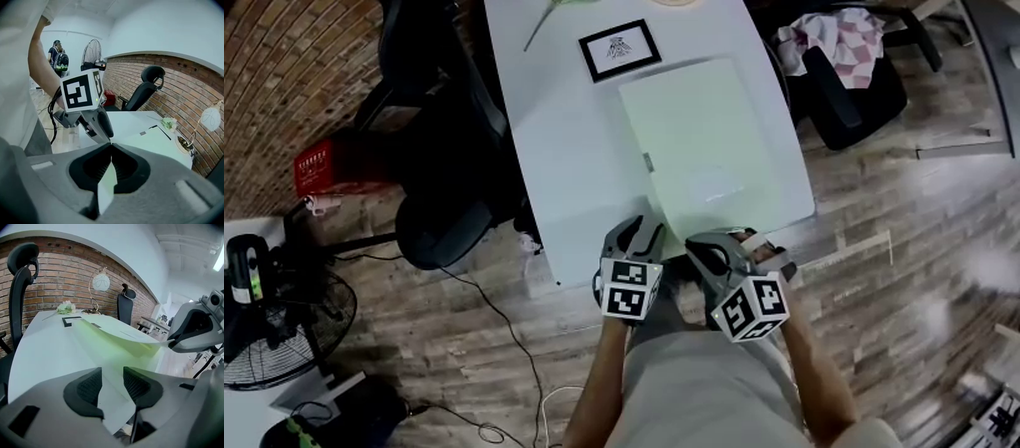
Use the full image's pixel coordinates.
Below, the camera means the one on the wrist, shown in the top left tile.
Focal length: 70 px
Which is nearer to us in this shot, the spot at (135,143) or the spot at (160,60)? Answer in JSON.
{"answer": "spot at (135,143)"}
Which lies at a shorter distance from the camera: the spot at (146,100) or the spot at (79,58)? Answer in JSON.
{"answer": "spot at (146,100)"}
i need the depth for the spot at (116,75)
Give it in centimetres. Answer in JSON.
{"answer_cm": 151.7}
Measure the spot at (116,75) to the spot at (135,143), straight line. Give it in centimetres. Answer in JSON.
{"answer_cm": 163.5}
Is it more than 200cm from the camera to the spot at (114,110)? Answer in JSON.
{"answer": false}
